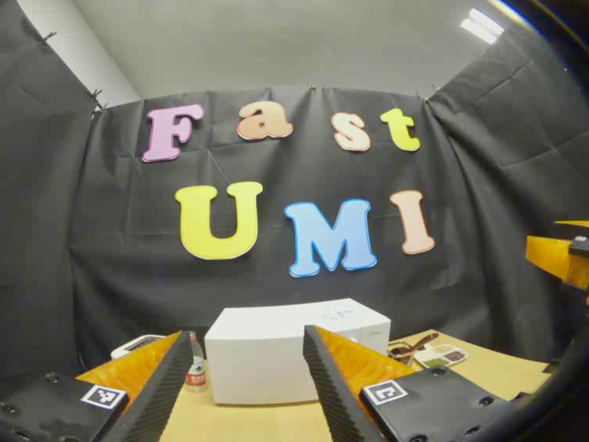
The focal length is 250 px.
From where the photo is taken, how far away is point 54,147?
644 mm

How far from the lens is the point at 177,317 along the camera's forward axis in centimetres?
80.9

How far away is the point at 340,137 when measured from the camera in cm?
113.6

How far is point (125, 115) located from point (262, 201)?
3.062ft

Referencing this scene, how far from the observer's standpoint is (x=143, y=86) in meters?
2.098

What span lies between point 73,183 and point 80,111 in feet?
1.528

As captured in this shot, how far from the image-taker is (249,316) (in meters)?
0.675

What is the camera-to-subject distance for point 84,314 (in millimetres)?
706

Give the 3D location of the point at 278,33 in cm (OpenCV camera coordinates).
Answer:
(-2.3, -201.4, 173.6)

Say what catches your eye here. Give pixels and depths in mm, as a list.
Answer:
- white microwave (291, 358): 494 mm

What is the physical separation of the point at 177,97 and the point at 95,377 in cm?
147.4

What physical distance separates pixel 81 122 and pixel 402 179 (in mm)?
1650

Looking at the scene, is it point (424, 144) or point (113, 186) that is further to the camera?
point (424, 144)

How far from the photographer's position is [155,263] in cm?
83.9

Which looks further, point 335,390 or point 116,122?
point 116,122

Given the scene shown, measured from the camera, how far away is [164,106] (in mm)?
1083

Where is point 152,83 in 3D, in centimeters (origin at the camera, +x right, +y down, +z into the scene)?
(-152.6, -181.4, 209.2)

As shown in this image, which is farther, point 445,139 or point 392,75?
point 392,75
